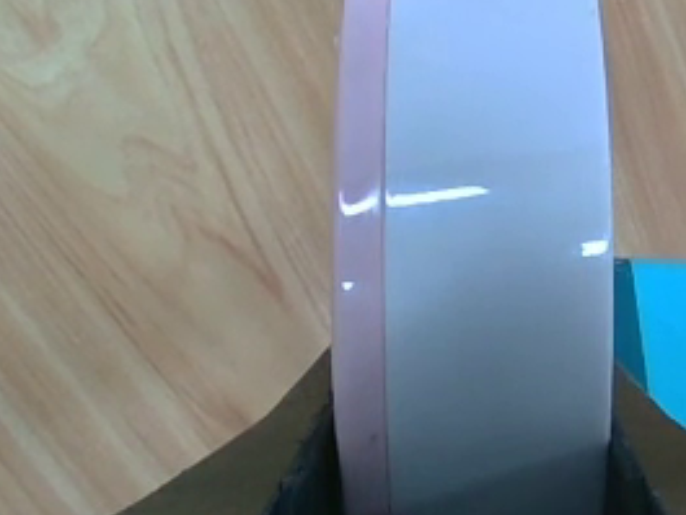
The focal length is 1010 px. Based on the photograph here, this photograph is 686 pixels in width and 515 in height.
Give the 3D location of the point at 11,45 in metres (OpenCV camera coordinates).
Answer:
(-0.071, -0.046, 0.227)

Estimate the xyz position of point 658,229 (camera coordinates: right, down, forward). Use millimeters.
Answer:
(95, -8, 291)

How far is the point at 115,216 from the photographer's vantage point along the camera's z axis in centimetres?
24.1

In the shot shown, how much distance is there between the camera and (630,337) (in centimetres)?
15.8

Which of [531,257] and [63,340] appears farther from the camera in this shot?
[63,340]

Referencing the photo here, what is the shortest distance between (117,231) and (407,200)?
0.155 metres

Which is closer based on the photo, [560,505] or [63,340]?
[560,505]

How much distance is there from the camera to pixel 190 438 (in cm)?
25.8

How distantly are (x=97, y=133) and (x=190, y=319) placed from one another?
5.0 centimetres

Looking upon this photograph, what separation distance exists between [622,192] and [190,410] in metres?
0.134

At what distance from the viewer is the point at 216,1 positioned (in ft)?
0.782

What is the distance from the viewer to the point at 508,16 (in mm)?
102

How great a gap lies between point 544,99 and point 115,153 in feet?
0.516

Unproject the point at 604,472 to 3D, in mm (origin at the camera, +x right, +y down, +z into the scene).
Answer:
(28, 23, 104)

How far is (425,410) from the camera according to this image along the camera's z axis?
10.1 cm

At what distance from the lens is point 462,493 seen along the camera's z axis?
0.340 ft

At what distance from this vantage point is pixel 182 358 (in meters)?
0.253

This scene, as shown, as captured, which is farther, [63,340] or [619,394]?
[63,340]

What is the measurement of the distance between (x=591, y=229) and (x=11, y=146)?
0.167 metres

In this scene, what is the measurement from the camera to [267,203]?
25.2 cm

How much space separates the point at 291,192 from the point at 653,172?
4.30 inches
